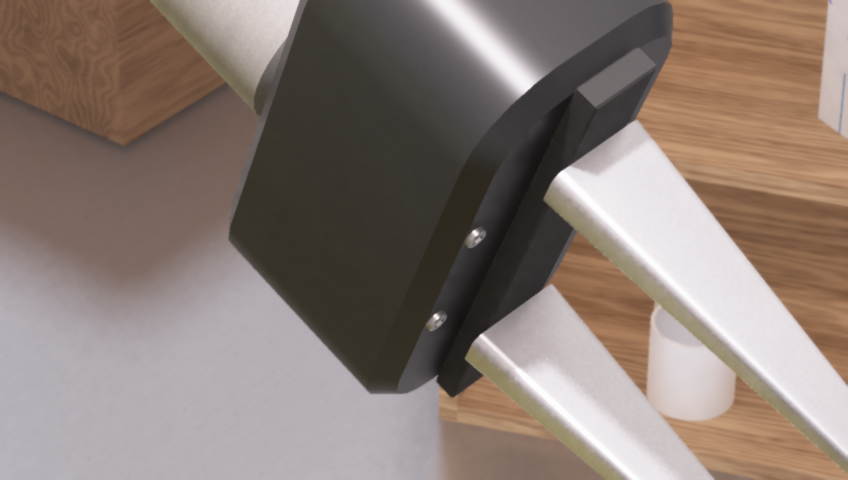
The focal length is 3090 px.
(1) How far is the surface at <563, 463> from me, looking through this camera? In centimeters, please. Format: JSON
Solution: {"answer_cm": 257}
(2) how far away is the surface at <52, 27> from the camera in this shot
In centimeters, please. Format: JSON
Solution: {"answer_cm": 295}
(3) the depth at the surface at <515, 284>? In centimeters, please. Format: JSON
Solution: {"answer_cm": 65}
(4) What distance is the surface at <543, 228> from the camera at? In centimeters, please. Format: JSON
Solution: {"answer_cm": 63}
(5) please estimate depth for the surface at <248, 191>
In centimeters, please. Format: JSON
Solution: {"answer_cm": 67}
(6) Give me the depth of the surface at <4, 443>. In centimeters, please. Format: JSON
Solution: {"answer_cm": 258}
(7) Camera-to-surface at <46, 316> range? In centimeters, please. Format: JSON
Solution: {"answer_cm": 274}
